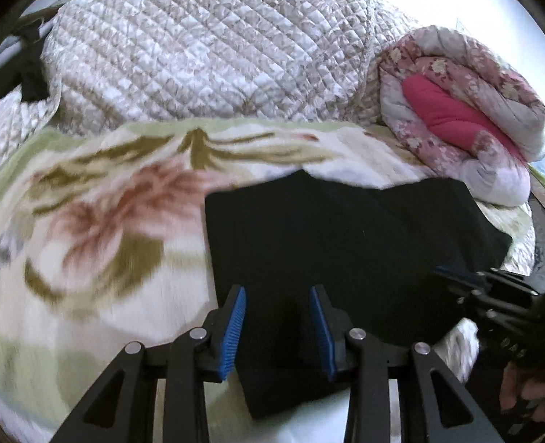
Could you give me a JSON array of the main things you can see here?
["black garment", "floral bedding", "quilted pale cover", "bundled floral bedding with a bright pink part", "black gripper fingers with blue tips", "part of a hand"]
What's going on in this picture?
A black garment lies spread out on floral bedding, with black, blue-tipped gripper fingers reaching in from the bottom and a pale quilted cover behind.
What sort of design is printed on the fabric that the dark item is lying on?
It has large, soft flowers and leaves in pinkish and olive tones on a pale background.
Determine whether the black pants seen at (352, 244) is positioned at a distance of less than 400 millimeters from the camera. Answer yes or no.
Yes.
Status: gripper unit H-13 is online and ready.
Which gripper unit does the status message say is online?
Unit H-13
